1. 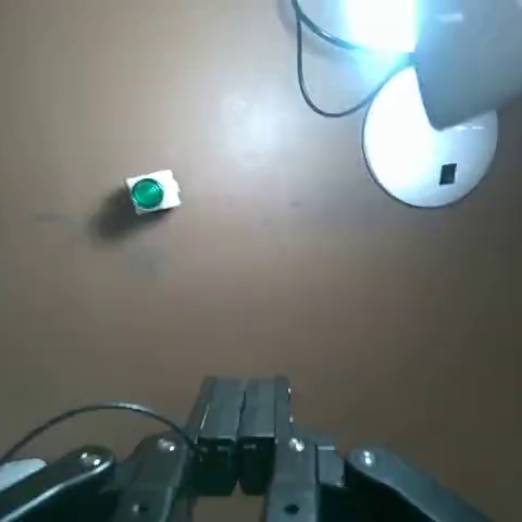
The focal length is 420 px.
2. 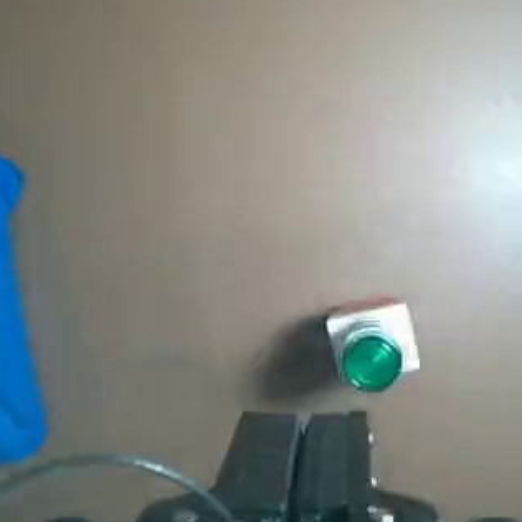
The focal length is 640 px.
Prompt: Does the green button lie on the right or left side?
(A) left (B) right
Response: B

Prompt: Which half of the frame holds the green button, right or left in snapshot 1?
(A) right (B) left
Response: B

